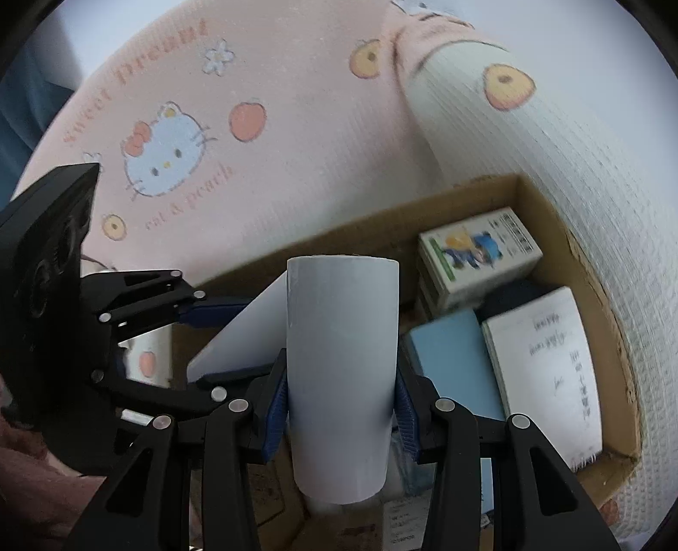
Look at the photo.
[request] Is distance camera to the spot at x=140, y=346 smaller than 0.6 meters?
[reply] yep
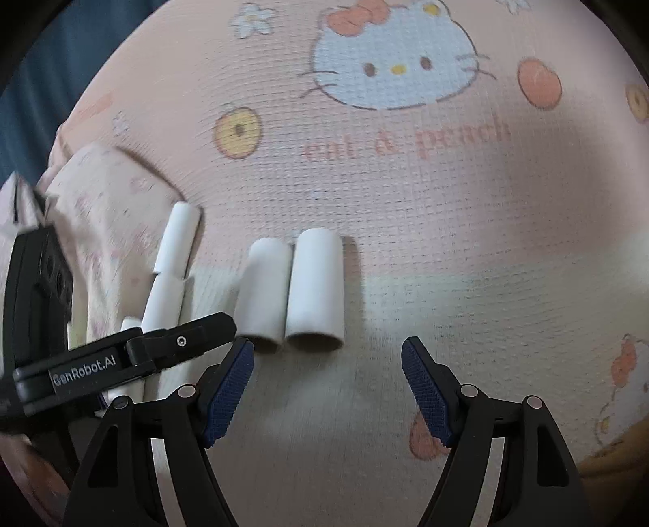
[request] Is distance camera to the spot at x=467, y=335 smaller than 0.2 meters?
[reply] yep
